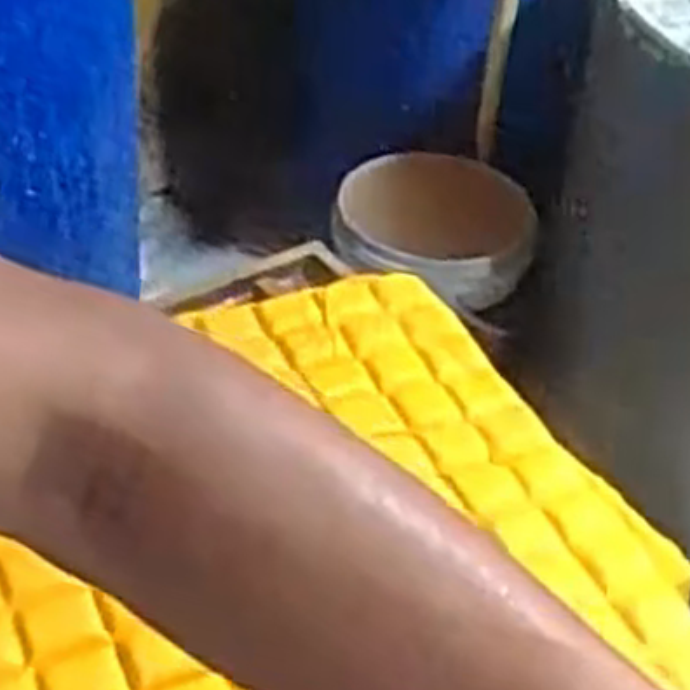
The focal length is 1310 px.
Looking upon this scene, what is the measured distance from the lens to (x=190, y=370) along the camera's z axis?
0.374 meters

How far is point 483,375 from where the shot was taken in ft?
3.827

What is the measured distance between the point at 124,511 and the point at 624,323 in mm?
1635

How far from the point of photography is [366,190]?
6.748ft

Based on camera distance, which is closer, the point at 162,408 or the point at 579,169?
the point at 162,408

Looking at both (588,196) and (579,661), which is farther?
(588,196)

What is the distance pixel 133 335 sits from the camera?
37.7 cm

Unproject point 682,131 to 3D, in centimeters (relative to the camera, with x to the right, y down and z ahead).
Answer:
(44.4, -28.1, 168.7)

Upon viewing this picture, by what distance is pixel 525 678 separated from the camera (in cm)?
37.1

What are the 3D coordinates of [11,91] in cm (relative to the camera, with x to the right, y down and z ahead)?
(-36.5, -27.8, 144.5)

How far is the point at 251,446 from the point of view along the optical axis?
0.373m

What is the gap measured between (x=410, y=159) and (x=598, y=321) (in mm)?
388

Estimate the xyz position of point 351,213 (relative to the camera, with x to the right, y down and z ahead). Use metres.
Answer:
(0.010, -0.208, 2.063)

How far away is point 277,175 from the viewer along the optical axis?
7.218 ft

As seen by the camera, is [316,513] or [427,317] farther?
[427,317]

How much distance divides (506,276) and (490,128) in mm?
233

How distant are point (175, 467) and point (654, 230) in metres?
1.542

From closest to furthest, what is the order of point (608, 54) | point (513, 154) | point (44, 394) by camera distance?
point (44, 394), point (608, 54), point (513, 154)

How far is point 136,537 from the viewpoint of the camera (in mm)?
374

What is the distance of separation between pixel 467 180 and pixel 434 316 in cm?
82.5

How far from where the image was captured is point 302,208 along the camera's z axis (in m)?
2.202

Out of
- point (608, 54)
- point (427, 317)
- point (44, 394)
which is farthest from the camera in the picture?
point (608, 54)

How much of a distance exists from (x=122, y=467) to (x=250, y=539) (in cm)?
4.1
